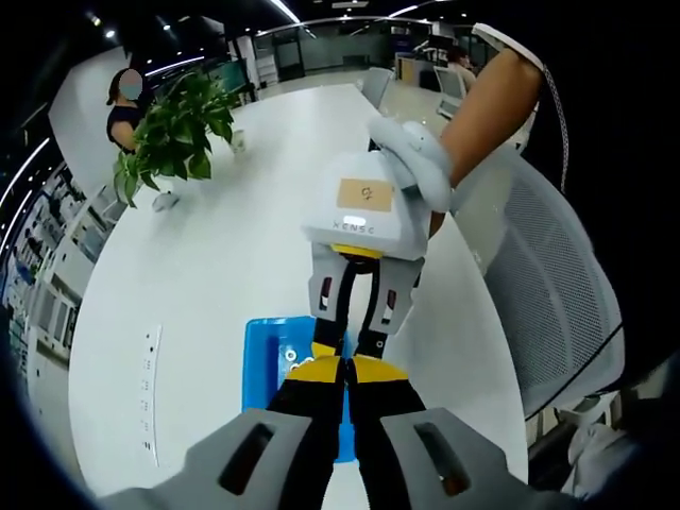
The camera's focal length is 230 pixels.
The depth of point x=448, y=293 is 29.9 centimeters.
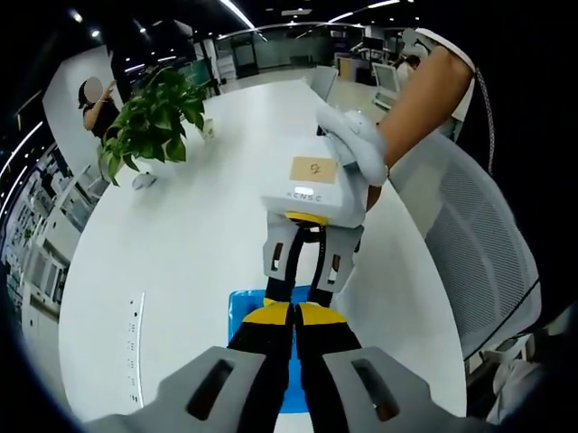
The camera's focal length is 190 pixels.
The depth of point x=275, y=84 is 126.5 centimeters.
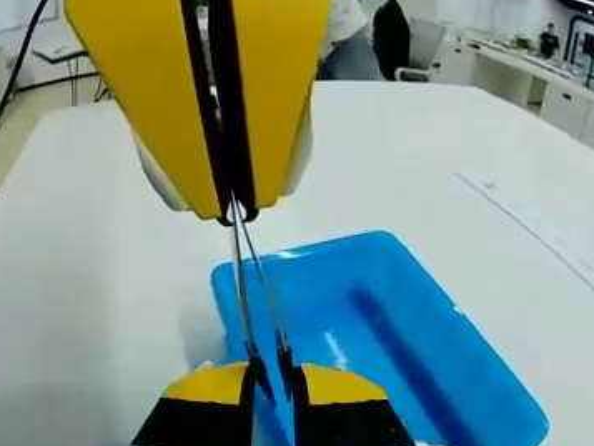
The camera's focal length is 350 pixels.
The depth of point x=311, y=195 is 36.1 centimeters.
